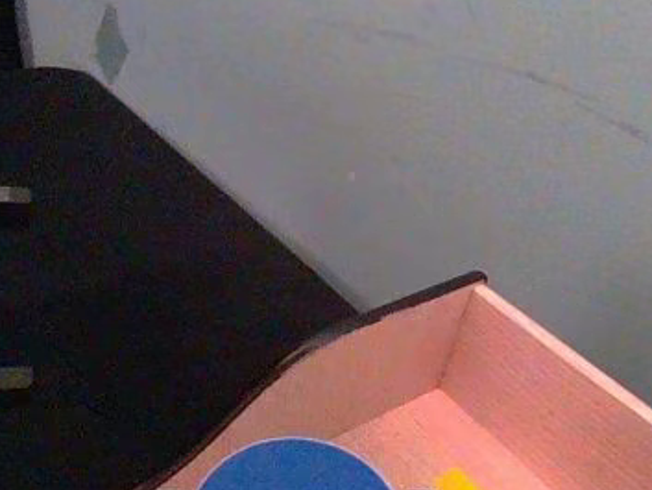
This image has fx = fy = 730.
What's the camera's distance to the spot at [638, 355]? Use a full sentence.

From where the picture was taken, the spot at [638, 355] is about 33.8 centimetres away.

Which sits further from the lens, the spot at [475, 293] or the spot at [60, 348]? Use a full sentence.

Depth comparison of the spot at [60, 348] and the spot at [475, 293]: the farther is the spot at [60, 348].

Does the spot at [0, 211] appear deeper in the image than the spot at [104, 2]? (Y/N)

N

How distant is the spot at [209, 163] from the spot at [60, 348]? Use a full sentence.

The spot at [209, 163] lies at a distance from the spot at [60, 348] of about 23.5 centimetres.

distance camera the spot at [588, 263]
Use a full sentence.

The camera is separated from the spot at [588, 263] by 34.5 centimetres.

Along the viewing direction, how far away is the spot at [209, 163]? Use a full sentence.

The distance from the camera to the spot at [209, 163] is 59.6 centimetres.

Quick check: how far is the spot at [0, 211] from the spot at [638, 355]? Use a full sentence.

The Euclidean distance from the spot at [0, 211] to the spot at [638, 355] measures 28.1 centimetres.

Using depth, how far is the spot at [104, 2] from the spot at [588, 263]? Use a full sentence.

The spot at [104, 2] and the spot at [588, 263] are 51.0 centimetres apart.

